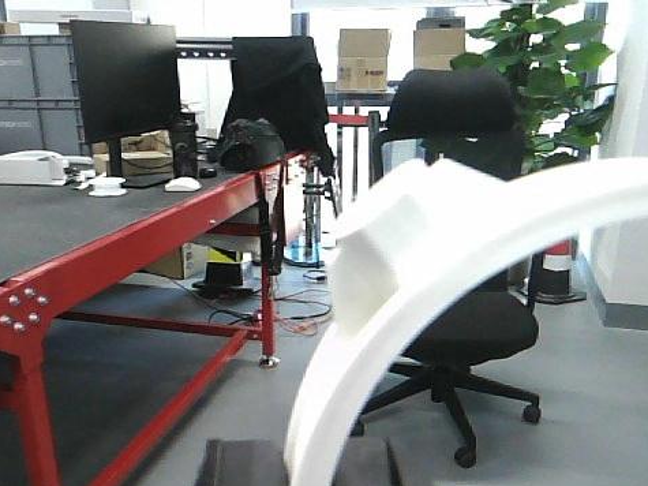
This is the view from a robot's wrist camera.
The white curved strip is placed, relative to the monitor, to the right in this shot.
To reach the cardboard box at (362, 71), the monitor would have to move horizontally in the image, toward the right.
For the cardboard box at (362, 71) versus the white curved strip in the camera frame, the vertical direction is up.
